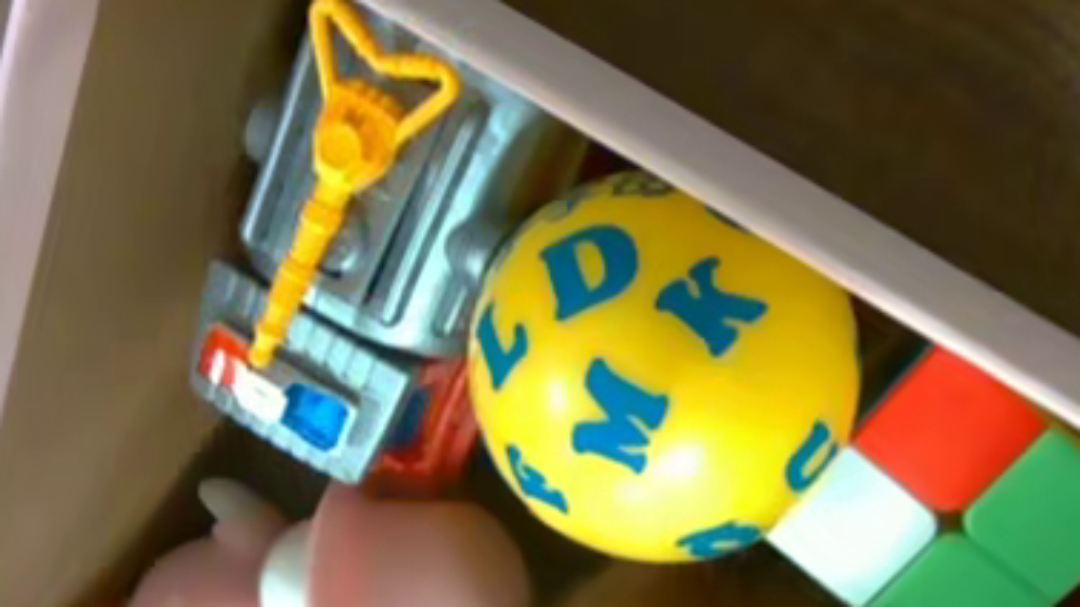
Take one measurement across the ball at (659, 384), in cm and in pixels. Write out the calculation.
Actual size ≈ 5.7 cm
Endpoints: (488, 283), (816, 477)
Size in the image = √((816 - 488)² + (477 - 283)²) = 381 px
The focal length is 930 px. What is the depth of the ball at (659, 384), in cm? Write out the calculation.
Distance from the camera = focal length · actual size / size in the image = 930 · 5.7 / 381 = 13.9 cm
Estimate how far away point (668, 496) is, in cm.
13.4
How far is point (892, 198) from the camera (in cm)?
20.1
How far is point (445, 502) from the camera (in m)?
0.201
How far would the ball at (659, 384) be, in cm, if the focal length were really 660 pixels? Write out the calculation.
Distance from the camera = focal length · actual size / size in the image = 660 · 5.7 / 381 = 9.9 cm
